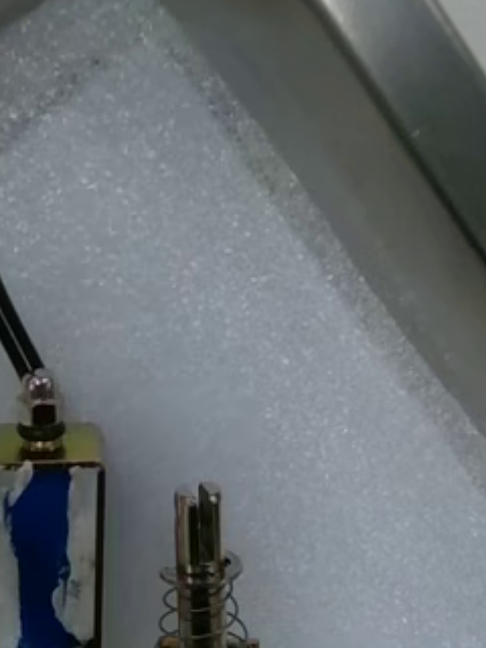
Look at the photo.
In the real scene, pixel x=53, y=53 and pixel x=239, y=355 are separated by 0.048 m, point to point.
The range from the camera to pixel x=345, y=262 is 0.114 m.
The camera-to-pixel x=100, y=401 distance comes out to 0.111 m.
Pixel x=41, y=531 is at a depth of 0.097 m.
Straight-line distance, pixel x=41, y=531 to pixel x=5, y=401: 0.021 m.
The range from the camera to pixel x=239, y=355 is 0.114 m.
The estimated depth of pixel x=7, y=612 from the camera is 0.098 m.
